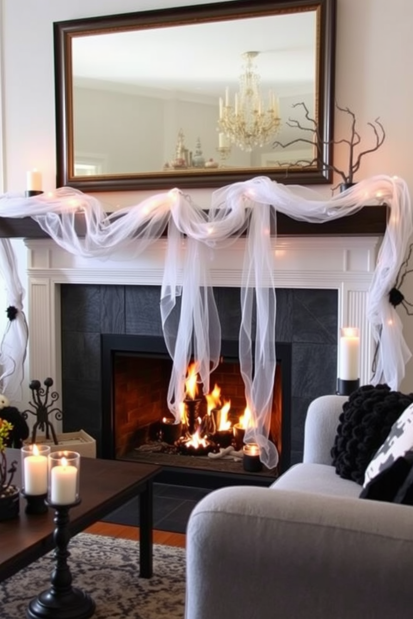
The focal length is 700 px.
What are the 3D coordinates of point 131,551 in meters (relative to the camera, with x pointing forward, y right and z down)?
(2.63, -0.28, 0.91)

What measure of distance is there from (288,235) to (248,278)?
250 millimetres

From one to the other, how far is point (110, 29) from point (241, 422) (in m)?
2.05

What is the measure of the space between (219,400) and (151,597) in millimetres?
1471

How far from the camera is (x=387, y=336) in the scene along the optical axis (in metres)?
2.83

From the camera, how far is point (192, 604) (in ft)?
4.62

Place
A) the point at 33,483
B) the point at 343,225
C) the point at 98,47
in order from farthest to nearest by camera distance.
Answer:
the point at 98,47, the point at 343,225, the point at 33,483

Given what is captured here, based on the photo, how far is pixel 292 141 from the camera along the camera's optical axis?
310 cm

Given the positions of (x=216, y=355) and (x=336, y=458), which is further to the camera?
(x=216, y=355)

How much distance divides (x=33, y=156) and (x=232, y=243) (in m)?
1.19

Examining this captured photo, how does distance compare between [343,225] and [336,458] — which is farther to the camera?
[343,225]

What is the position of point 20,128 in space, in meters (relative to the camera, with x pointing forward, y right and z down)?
(3.55, -0.95, -0.92)

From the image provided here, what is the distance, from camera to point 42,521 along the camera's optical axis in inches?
79.0

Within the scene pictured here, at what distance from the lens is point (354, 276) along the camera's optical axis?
9.77 ft

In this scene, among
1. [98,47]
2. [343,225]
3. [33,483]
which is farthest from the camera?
[98,47]

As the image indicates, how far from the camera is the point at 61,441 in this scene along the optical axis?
3.39m

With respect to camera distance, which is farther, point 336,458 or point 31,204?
point 31,204

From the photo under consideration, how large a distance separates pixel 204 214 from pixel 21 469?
1.31 meters

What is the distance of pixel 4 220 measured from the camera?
3.31 metres

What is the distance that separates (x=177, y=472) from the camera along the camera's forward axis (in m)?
3.40

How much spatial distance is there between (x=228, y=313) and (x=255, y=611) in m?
1.94

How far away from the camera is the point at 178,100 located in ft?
10.8

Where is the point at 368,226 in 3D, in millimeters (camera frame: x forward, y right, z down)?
(2799, 651, -332)
